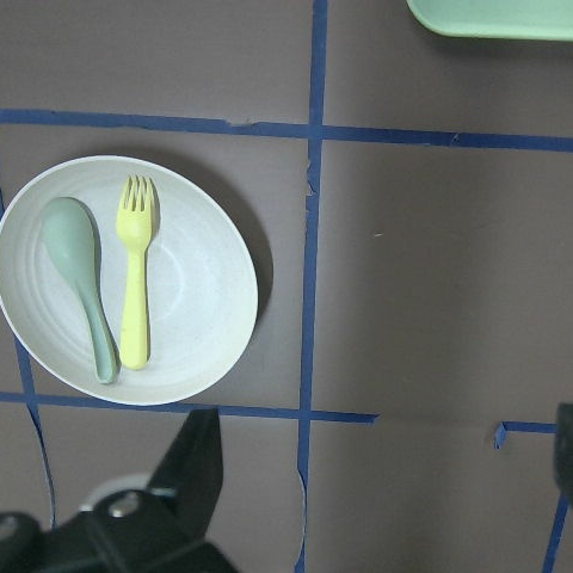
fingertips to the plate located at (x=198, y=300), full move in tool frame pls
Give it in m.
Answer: left by 0.14, then down by 0.03, then forward by 0.28
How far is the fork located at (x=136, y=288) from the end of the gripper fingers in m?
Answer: 0.33
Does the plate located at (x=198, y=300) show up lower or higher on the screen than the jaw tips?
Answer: higher
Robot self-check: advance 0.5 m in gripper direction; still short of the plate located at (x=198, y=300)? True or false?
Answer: false
